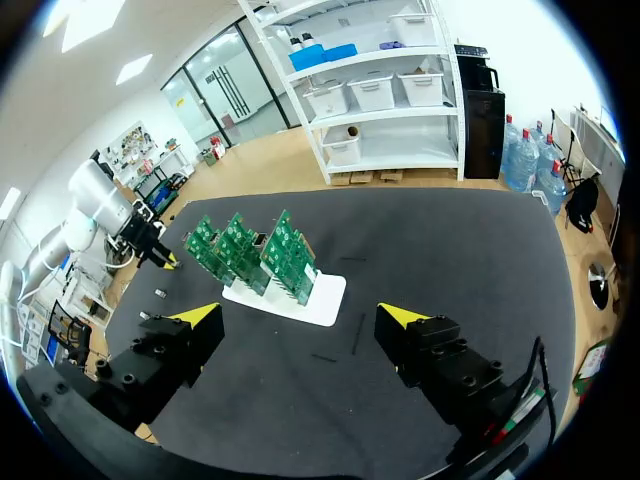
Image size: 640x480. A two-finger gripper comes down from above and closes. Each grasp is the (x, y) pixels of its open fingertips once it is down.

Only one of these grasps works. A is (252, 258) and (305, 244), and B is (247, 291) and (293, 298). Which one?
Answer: A

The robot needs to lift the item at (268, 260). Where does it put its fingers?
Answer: [[266, 281], [290, 219]]

